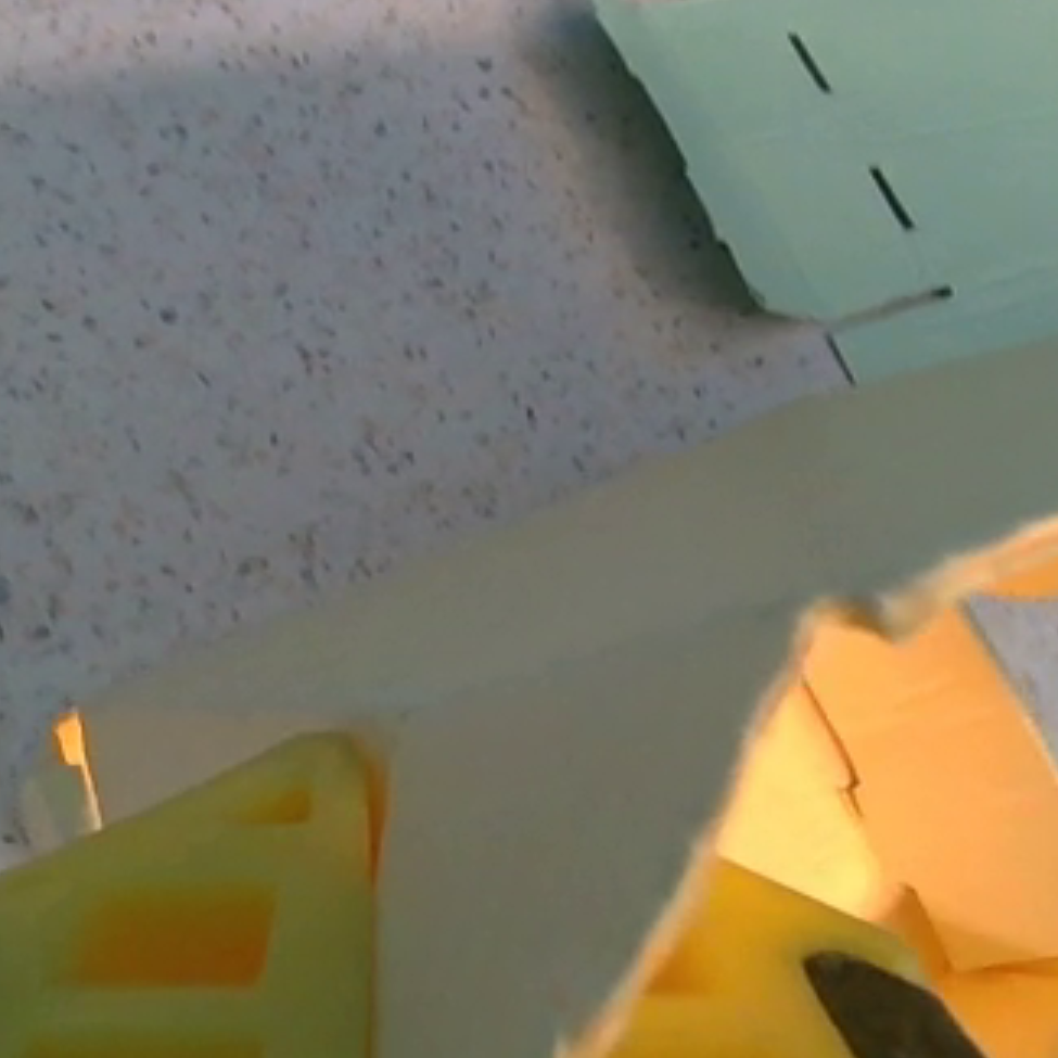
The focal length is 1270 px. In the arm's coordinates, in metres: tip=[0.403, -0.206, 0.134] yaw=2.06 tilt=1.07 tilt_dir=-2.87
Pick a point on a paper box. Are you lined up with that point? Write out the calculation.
Paper box: pixel (642, 682)
Going straight down, the gripper lands at: (388, 812)
Gap right in the image ≈ 0.001 m
Gap up in the image ≈ 0.000 m
Image right, in the arm's axes = (cos(yaw), sin(yaw)) = (cos(2.06), sin(2.06)) = (-0.470, 0.883)
Image up, in the arm's axes = (-sin(yaw), cos(yaw)) = (-0.883, -0.470)
Move = gap right × image right + gap up × image up = 0.001 × (-0.470, 0.883) + 0.000 × (-0.883, -0.470) = (0.000, 0.001) m
Target = tip + move = (0.403, -0.206) + (0.000, 0.001) = (0.403, -0.205) m
Distance to move = √(0.000² + 0.001²) = 0.001 m
Lined up (within 0.02 m)? 0.001 < 0.02, so yes
